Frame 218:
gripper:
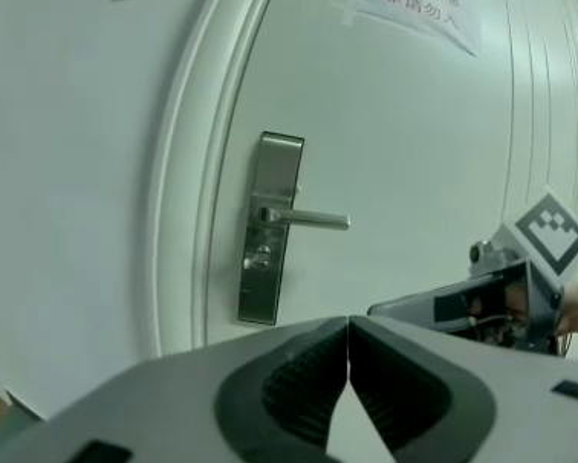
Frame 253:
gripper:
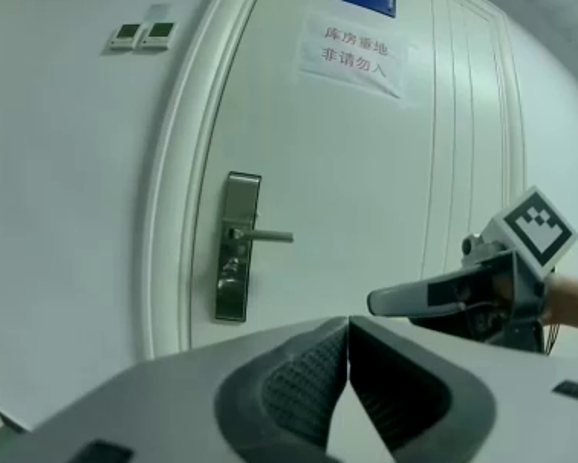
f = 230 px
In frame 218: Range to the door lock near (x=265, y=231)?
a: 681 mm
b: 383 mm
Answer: b: 383 mm
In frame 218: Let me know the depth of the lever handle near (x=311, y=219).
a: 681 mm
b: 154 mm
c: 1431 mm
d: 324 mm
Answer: d: 324 mm
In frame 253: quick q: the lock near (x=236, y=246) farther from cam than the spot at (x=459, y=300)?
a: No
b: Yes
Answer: b: Yes
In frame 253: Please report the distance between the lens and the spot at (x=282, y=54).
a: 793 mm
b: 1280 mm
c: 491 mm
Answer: c: 491 mm
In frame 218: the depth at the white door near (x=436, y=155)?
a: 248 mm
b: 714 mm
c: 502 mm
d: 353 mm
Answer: d: 353 mm
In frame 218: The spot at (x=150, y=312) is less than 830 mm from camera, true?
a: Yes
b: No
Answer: a: Yes
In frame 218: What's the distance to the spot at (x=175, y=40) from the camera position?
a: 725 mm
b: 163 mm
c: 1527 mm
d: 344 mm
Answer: d: 344 mm
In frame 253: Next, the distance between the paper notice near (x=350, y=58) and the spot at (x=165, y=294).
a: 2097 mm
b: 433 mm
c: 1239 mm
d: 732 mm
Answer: d: 732 mm
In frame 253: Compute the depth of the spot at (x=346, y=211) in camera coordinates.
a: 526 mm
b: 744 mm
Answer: a: 526 mm
